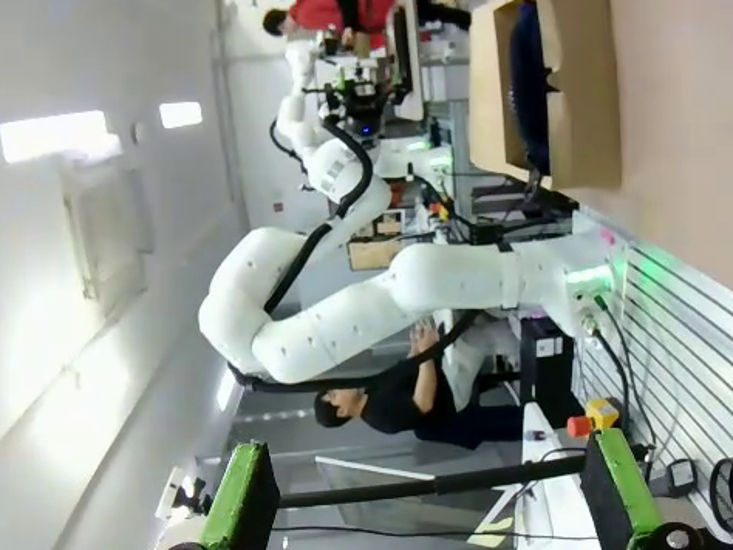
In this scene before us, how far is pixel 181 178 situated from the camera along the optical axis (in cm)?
430.9

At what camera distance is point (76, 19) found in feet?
8.861

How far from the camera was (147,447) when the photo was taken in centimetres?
311.9

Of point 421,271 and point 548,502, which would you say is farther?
point 548,502

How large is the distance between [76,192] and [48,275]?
0.536 m

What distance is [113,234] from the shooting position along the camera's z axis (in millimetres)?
3084

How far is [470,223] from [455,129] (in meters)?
0.439

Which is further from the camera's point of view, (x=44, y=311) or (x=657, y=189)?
(x=44, y=311)

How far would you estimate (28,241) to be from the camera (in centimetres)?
223.6

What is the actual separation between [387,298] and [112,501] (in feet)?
7.941

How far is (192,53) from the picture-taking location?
4745mm

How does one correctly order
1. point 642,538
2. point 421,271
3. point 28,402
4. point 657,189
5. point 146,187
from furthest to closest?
point 146,187, point 28,402, point 421,271, point 657,189, point 642,538

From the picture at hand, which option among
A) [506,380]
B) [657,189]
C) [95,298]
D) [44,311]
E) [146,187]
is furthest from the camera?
[146,187]

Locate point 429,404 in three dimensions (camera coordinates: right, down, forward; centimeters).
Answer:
(32.9, 68.1, 290.7)

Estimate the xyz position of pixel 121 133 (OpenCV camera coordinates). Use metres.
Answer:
(-1.553, -0.907, 3.272)

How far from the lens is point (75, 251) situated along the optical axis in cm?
264.7

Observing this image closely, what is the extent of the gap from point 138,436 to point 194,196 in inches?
85.94

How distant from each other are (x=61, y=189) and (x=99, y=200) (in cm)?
39.5

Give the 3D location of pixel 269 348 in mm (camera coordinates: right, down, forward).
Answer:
(-165, 124, 944)

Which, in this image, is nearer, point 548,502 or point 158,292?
point 548,502

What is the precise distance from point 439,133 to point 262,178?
3414mm

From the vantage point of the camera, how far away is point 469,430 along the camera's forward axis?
3.135 m

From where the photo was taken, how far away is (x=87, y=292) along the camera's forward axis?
2.711 metres
